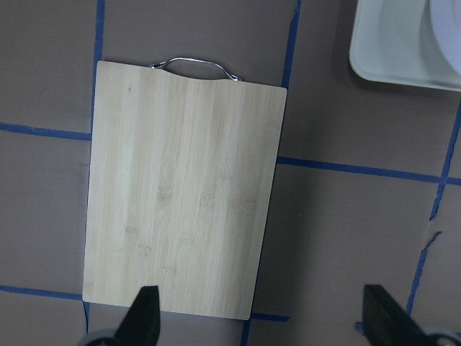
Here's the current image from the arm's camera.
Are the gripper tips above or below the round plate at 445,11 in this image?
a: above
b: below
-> b
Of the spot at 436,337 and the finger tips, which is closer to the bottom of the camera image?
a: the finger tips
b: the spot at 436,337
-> b
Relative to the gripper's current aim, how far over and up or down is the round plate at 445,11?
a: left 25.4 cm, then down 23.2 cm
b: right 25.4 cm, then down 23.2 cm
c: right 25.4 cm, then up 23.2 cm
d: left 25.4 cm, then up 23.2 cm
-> c
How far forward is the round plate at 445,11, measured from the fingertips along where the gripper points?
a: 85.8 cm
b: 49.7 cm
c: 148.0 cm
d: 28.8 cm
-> d
